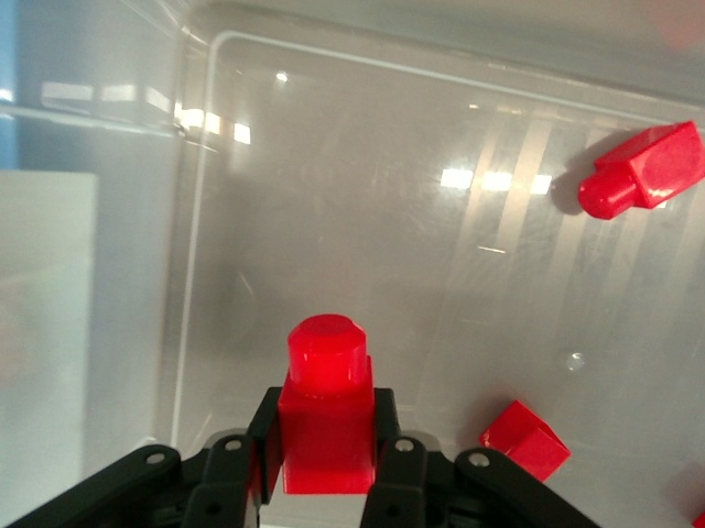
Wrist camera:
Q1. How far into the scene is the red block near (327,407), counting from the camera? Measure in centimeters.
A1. 13.5 centimeters

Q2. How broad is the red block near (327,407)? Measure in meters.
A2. 0.031 meters

